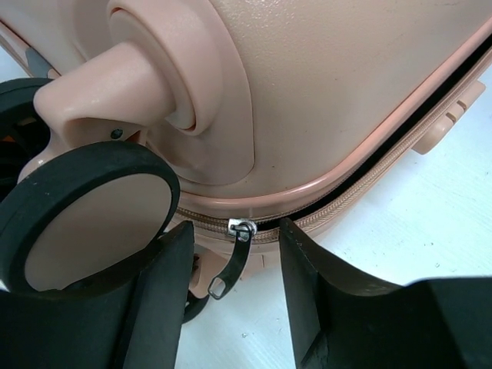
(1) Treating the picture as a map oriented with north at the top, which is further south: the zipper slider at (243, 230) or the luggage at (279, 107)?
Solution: the zipper slider
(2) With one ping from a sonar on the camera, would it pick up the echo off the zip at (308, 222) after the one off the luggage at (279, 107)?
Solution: yes
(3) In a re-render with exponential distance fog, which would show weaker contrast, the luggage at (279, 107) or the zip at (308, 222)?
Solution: the zip
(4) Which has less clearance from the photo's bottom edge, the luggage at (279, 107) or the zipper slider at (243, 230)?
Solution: the zipper slider
